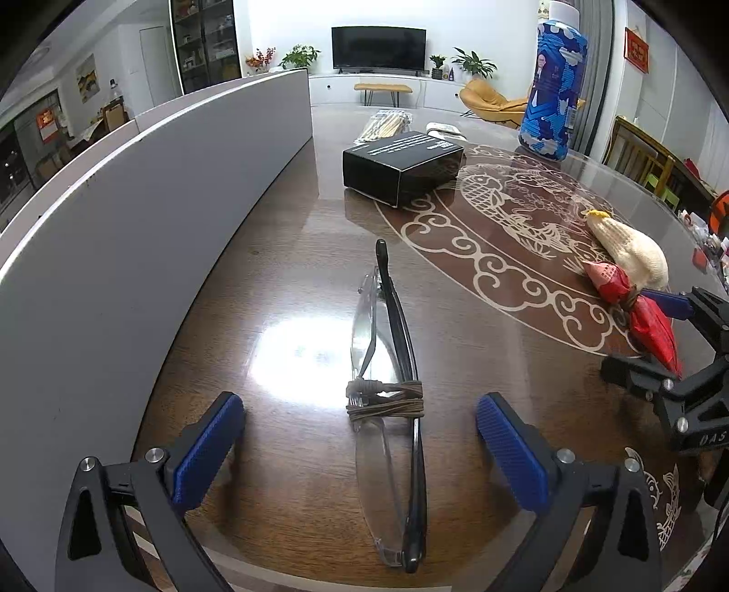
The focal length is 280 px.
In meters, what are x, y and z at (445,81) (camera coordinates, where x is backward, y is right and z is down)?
(-1.791, 0.801, -2.123)

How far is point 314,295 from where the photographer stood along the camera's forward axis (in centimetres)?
15.0

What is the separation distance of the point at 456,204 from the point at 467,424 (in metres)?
0.17

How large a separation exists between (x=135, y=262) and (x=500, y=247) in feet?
0.72

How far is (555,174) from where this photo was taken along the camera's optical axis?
0.920ft

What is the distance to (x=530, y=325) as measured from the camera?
0.14 metres

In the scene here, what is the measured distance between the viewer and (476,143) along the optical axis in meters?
0.32

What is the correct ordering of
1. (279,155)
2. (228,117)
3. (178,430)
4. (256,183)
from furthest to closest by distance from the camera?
(279,155)
(256,183)
(228,117)
(178,430)

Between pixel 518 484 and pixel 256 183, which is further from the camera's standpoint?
pixel 256 183

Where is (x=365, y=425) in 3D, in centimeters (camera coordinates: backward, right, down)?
(-10.9, 0.3, 4.5)

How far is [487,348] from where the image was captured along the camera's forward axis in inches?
5.08

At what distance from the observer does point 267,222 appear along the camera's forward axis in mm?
192

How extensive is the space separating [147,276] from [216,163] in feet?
0.28

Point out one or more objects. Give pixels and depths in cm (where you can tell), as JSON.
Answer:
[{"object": "table", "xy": [296, 255], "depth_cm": 16.9}, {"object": "folded glasses", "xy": [392, 410]}]

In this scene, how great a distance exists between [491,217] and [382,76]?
8.808ft

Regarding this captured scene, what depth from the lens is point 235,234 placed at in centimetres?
18.6

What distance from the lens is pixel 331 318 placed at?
141 millimetres

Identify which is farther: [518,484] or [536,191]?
[536,191]
